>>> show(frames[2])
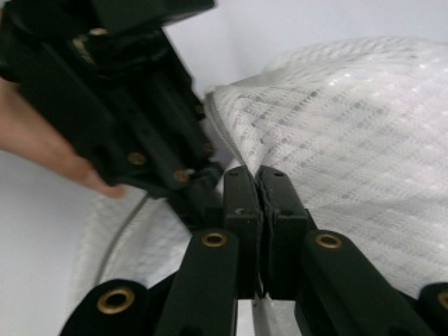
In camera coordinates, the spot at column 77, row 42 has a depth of eleven centimetres.
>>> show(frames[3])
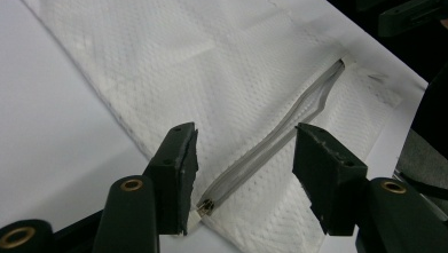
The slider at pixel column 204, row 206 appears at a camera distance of seventeen centimetres.
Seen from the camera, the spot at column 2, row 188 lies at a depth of fourteen centimetres.
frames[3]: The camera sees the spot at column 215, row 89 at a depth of twenty-two centimetres.
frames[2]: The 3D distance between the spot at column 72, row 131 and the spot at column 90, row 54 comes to three centimetres.
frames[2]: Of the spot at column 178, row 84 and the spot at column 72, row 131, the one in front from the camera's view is the spot at column 72, row 131.
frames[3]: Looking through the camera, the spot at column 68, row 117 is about seventeen centimetres away.
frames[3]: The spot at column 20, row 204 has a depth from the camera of fourteen centimetres.
